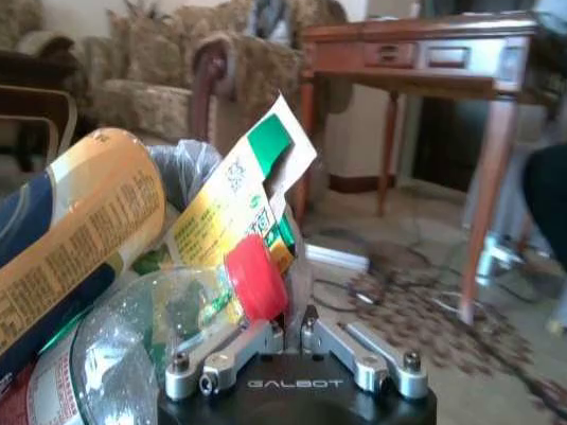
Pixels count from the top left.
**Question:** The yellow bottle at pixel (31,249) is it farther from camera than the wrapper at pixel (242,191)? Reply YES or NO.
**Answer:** NO

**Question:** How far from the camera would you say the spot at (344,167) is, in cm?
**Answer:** 266.4cm

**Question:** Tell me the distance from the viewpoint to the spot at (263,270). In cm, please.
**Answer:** 16.0cm

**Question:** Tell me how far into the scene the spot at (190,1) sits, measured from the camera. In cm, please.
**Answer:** 401.3cm

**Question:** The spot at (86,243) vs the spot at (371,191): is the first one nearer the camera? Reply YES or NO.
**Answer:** YES

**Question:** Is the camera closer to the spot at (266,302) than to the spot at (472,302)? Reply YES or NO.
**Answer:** YES

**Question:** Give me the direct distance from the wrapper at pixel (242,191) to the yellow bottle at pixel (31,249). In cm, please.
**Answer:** 11.0cm

